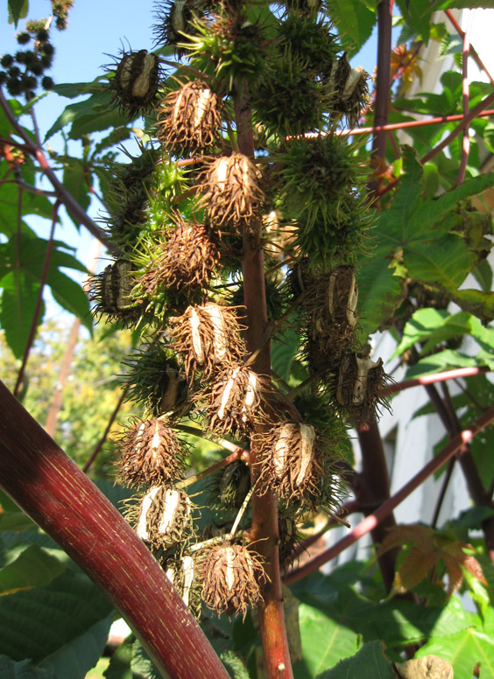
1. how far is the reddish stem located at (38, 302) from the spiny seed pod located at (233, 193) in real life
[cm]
Somewhere around 20.7cm.
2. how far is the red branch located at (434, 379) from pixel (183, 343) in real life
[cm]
Somewhere around 16.2cm.
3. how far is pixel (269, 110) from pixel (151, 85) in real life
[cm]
Somewhere around 4.0cm.
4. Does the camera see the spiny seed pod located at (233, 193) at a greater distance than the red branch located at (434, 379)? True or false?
false
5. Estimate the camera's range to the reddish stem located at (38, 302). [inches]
It's 17.9in away.
